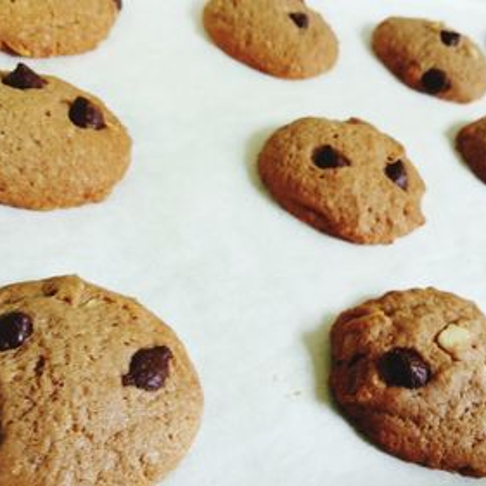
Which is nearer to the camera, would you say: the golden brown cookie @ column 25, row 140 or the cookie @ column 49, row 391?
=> The cookie
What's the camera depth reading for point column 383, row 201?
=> 28.6cm
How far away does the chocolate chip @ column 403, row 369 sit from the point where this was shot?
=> 24.5cm
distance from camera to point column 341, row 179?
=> 28.5cm
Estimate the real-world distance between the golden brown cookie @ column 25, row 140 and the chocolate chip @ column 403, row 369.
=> 9.6cm
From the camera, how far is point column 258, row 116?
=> 30.6cm
